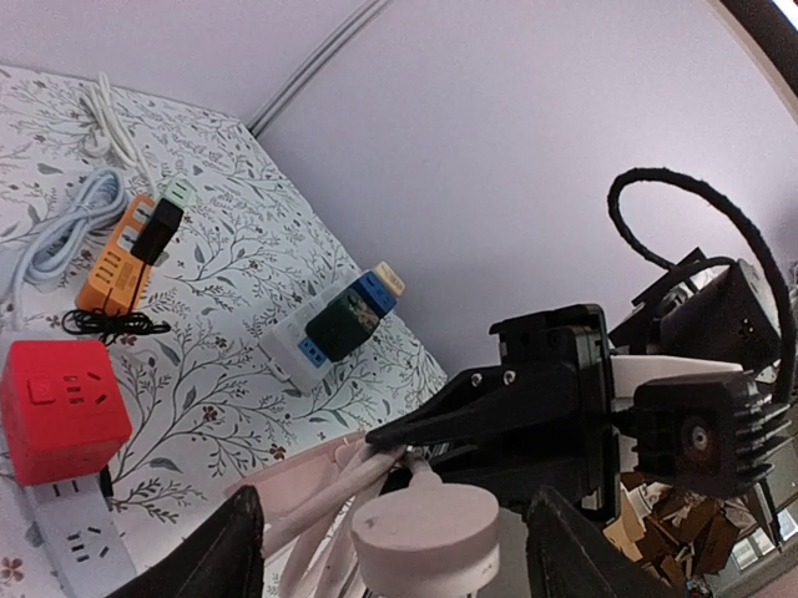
Facing the lens head-on, would the orange power strip be off to your right or left?
=> right
Of the two upright gridlines in a rule-of-thirds overlay, which one, right or left, is more distant from the orange power strip?
=> right
Suppose the red cube socket stays put and the gripper edges left from the camera's view. Does the gap between them shrink?
=> yes
Sliding the camera sideways to get the red cube socket out of the shot quickest, which way should it move, right or left?
=> right
